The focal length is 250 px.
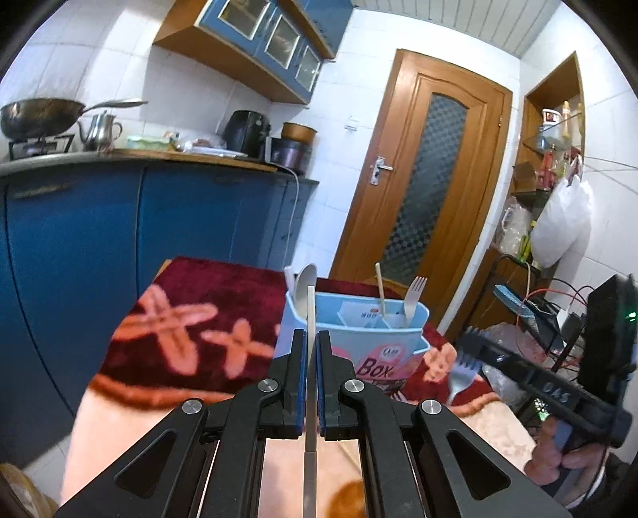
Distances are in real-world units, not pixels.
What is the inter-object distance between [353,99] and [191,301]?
63.97 inches

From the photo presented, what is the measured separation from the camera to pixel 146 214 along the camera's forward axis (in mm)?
539

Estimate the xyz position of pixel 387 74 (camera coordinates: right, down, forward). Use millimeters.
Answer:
(497, -1331, 1196)

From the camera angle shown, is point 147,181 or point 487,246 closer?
point 147,181

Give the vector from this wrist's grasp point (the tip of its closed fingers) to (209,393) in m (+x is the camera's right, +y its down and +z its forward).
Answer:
(-0.108, 0.090, 0.087)

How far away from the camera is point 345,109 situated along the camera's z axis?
1.377 meters

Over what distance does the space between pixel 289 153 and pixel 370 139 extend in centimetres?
53.5

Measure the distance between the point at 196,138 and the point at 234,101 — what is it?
362 mm

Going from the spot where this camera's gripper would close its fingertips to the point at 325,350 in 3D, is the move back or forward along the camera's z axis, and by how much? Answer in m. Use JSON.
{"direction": "back", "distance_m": 0.025}

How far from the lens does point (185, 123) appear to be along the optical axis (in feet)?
3.154

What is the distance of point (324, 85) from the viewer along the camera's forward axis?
1357mm

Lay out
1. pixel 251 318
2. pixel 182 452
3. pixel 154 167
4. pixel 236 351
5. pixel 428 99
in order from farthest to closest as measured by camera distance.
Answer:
pixel 428 99 > pixel 154 167 > pixel 251 318 > pixel 236 351 > pixel 182 452

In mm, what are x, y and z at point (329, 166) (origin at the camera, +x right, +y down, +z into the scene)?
(109, -707, 1532)

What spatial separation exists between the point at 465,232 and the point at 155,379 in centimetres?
164.3

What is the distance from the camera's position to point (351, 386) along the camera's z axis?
79 millimetres

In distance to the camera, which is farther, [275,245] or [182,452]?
[275,245]

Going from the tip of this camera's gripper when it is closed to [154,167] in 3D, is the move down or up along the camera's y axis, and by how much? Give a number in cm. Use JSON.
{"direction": "up", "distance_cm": 30.6}

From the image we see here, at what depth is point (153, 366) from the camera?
0.216m

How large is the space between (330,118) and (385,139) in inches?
16.64

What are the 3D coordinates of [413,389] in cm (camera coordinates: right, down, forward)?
(14.1, 16.6, 30.0)

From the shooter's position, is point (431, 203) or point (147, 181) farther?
point (431, 203)

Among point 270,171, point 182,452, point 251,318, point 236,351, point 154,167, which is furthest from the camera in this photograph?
point 270,171

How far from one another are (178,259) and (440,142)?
1512 millimetres

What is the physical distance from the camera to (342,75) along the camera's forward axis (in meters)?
1.297

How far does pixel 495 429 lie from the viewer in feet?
0.762

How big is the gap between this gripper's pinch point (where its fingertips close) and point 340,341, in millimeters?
98

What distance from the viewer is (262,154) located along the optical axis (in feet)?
3.710
